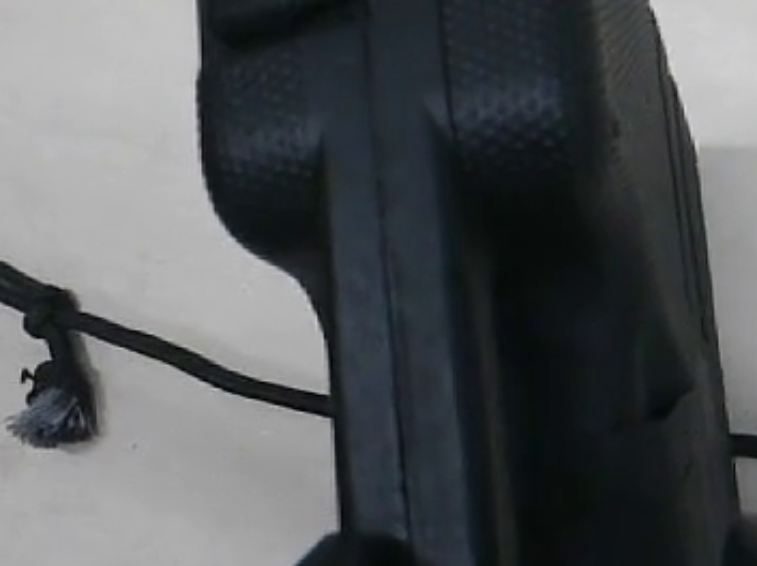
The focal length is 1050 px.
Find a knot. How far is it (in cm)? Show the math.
Pixel: (50, 305)
Edges: (30, 333), (65, 289)
Apparent size = sqrt((65 - 30)^2 + (333 - 289)^2) = 56 px
Real size ≈ 2.1 cm
Distance from the camera = focal length * real size / apparent size = 1050 * 2.1 / 56 = 39.4 cm
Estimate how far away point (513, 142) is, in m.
0.112
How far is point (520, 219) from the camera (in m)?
0.118
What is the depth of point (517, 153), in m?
0.112
